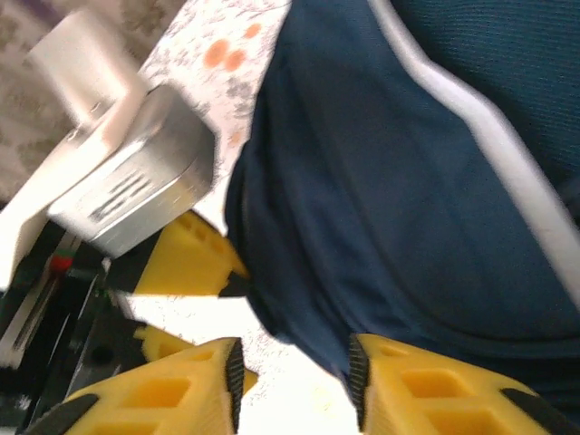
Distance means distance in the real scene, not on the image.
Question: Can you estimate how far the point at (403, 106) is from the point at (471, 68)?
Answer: 1.3 inches

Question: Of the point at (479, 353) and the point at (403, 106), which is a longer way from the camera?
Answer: the point at (403, 106)

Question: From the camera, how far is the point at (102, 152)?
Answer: 3.5 inches

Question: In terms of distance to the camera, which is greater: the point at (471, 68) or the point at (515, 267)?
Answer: the point at (471, 68)

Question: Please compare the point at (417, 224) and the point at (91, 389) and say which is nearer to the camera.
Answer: the point at (91, 389)

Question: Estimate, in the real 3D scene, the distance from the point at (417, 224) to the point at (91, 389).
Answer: 4.7 inches

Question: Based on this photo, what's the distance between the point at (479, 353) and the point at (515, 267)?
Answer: 1.3 inches

